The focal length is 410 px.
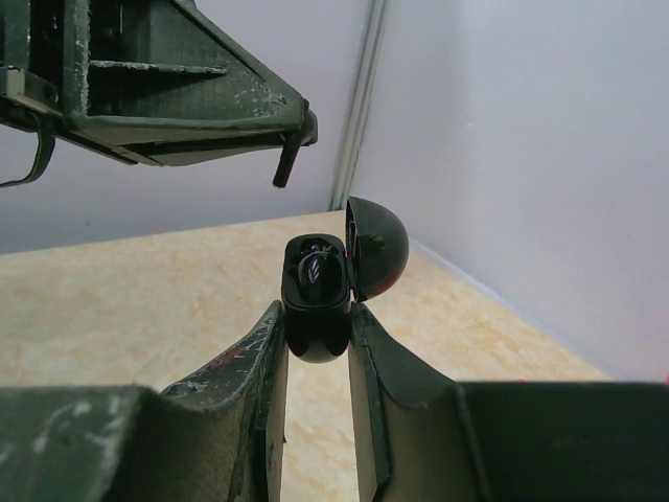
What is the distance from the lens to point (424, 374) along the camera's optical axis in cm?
8.3

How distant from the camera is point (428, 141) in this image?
30.23 inches

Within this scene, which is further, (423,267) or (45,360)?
(423,267)

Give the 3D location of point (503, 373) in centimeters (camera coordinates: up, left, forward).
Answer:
(-15.5, -22.0, 53.0)

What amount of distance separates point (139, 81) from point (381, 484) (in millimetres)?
159

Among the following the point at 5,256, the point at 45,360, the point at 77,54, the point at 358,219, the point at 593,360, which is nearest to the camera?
the point at 358,219

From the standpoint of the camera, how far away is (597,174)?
549 millimetres

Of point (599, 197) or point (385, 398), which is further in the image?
point (599, 197)

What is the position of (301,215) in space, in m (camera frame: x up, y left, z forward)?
(0.079, 0.067, 0.842)

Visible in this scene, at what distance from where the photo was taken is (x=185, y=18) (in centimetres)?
15.5

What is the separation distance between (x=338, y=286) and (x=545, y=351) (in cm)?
57.8

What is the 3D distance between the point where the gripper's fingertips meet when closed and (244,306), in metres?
0.418

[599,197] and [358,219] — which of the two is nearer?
[358,219]

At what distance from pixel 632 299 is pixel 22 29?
661mm

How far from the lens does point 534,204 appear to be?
0.629 m

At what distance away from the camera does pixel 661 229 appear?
19.85 inches

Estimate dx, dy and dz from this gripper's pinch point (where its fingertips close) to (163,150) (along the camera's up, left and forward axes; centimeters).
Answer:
(6.6, 7.2, 3.1)

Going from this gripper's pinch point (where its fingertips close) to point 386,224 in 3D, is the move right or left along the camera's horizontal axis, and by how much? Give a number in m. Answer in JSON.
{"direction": "right", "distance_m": 0.019}

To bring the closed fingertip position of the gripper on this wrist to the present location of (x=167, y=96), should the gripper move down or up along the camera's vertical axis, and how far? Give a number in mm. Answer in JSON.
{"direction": "up", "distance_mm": 80}

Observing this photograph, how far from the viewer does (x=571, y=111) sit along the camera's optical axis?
561mm

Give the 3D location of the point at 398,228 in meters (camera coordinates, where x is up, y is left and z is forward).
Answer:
(0.008, -0.019, 0.122)

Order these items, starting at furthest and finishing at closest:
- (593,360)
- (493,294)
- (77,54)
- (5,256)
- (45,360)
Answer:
(493,294), (593,360), (5,256), (45,360), (77,54)

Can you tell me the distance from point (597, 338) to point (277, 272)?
0.481 m

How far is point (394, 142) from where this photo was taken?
832 mm

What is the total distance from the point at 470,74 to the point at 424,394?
2.345 ft

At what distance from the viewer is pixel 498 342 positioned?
58.9 cm

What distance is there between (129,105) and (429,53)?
0.693 meters
